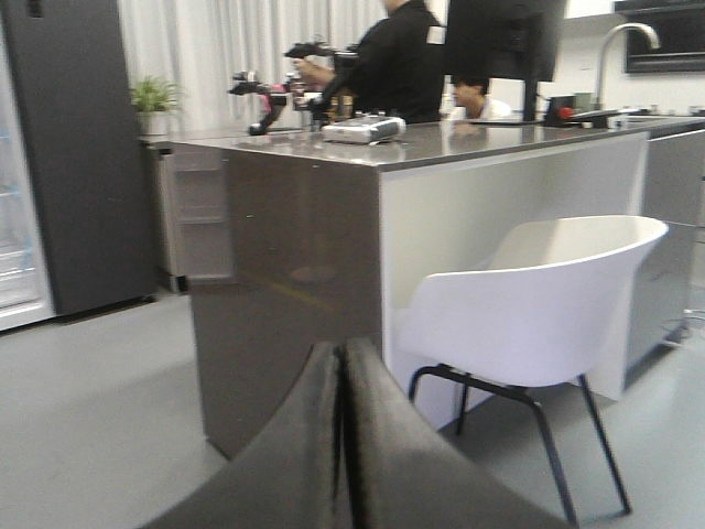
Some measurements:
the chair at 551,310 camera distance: 1.020 m
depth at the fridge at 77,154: 2.528 m
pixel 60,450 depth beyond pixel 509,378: 0.542 m
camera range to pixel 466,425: 1.782 m
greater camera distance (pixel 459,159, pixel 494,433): Pixel 494,433
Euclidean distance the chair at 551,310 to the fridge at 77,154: 2.260 m
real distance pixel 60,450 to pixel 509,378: 1.372 m
